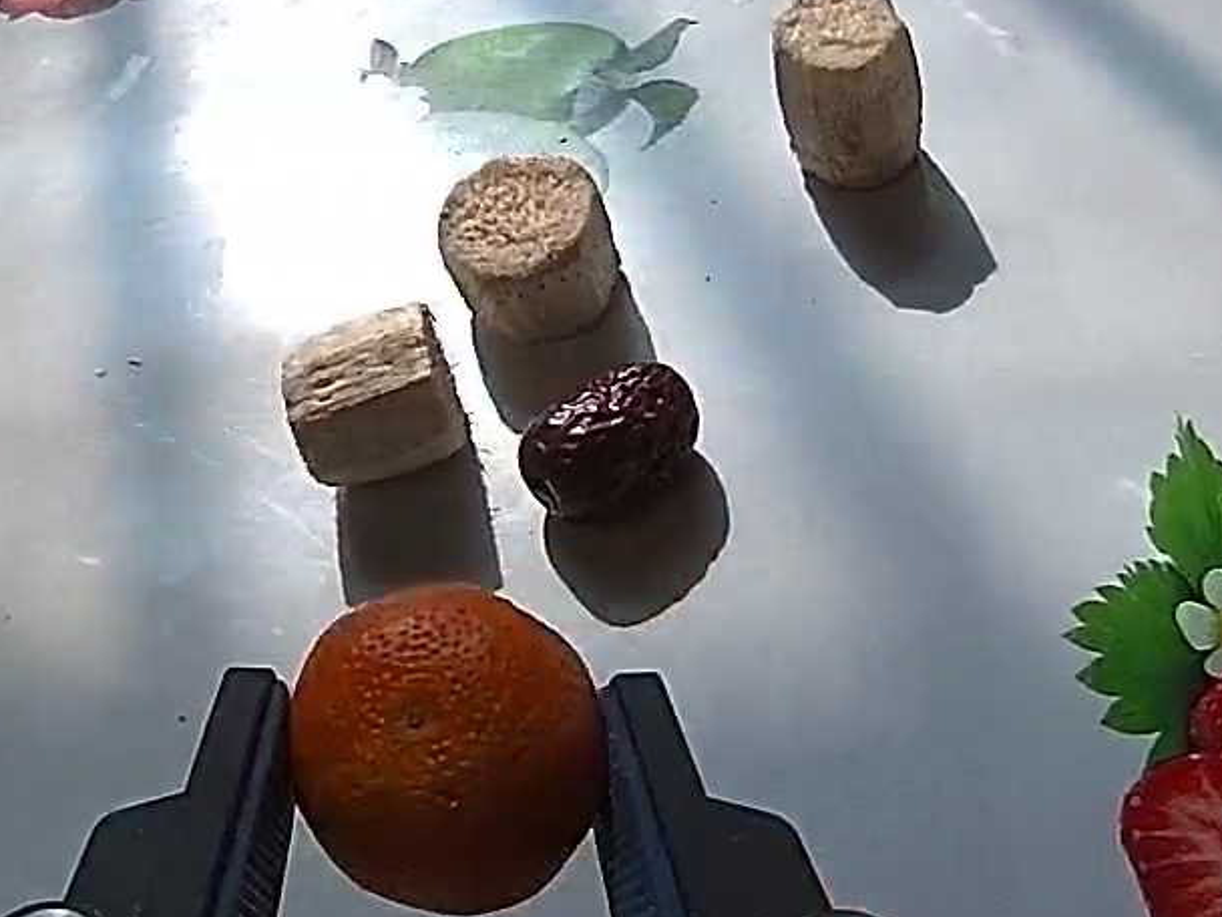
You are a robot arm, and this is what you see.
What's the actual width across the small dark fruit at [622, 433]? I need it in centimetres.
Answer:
1.8 centimeters
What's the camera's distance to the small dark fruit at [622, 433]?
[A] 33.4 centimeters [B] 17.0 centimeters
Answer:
B
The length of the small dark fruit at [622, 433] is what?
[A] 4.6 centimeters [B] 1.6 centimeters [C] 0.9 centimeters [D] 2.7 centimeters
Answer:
D
